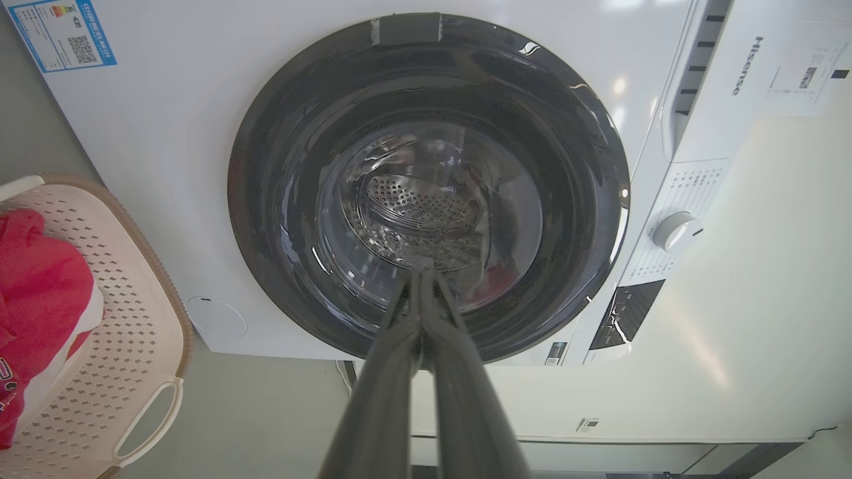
### Tell me the width of the white dial in the real world.
A: 26 mm
B: 53 mm
B

### The washing machine is how far from the camera?
A: 192 mm
B: 54 mm
C: 102 mm
D: 364 mm
D

### How distant is the white dial at column 675, row 233 from the basket at column 128, row 363?
A: 730 mm
B: 349 mm
C: 1526 mm
A

